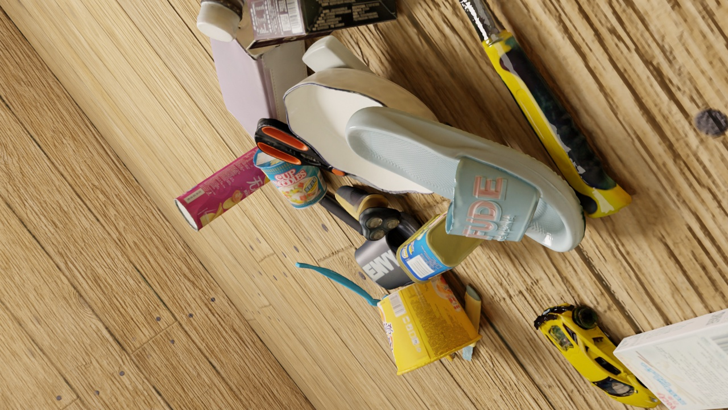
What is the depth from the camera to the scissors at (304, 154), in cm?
73.7
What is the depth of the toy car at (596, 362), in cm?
59.4
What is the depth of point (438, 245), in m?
0.60
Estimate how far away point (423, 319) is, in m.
0.72
